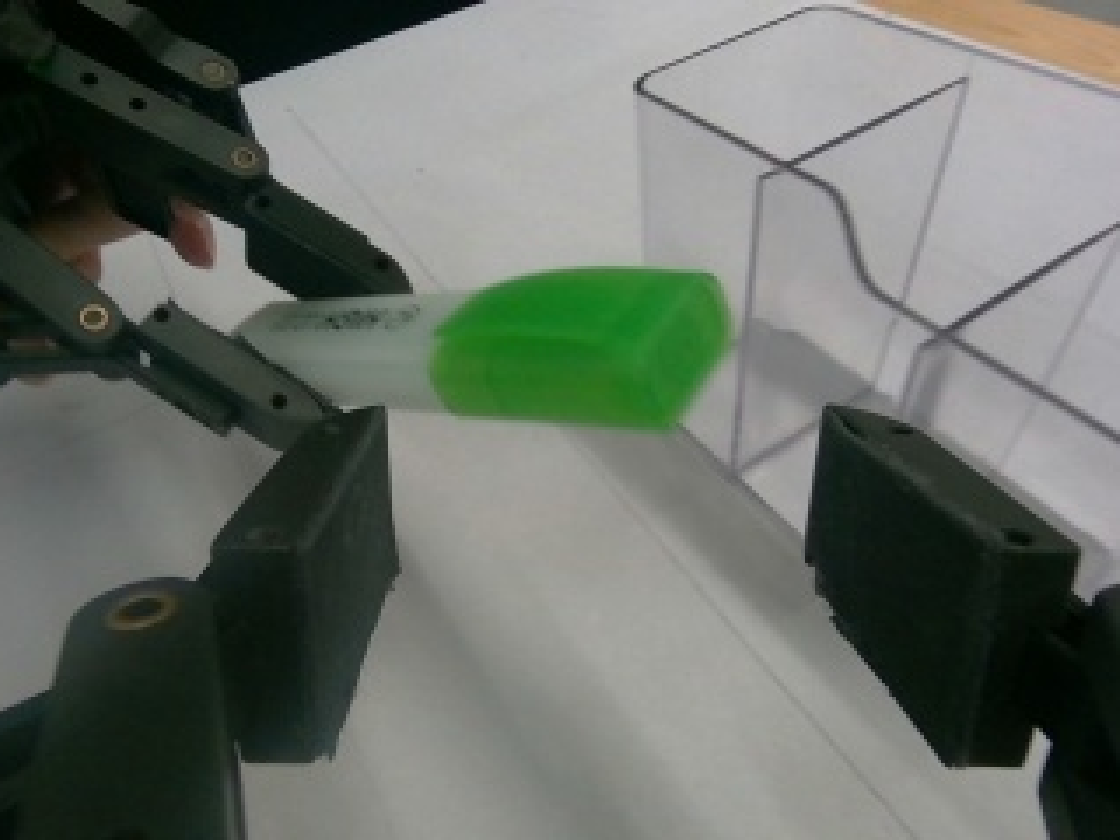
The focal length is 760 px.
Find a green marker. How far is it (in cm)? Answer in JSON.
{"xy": [582, 344], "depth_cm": 10.0}
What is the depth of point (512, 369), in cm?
10.8
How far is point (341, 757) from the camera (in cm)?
17.5
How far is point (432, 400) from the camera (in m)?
0.123
